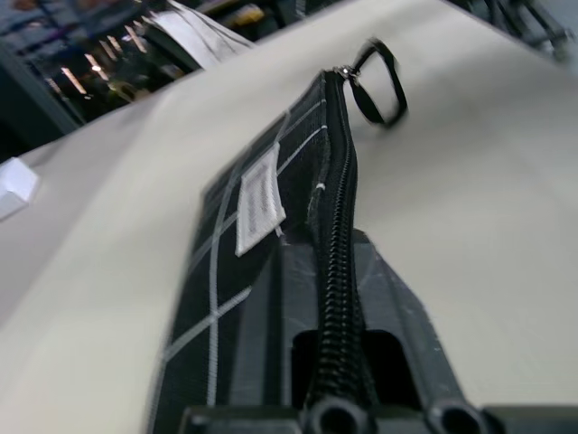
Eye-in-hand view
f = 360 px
measured distance the zipper at <338, 227> to the spot at <280, 42>: 52.9 cm
the zipper at <338, 227> distance to camera: 8.5 cm
the white label at <257, 199> camera distance: 16.3 cm
spatial distance the white label at <257, 199> to the spot at <205, 358>: 7.1 cm
depth to the spot at <280, 42>: 54.1 cm
the spot at <178, 347> distance from lens: 14.2 cm
sensor-to-spot at <396, 37> distance: 36.0 cm
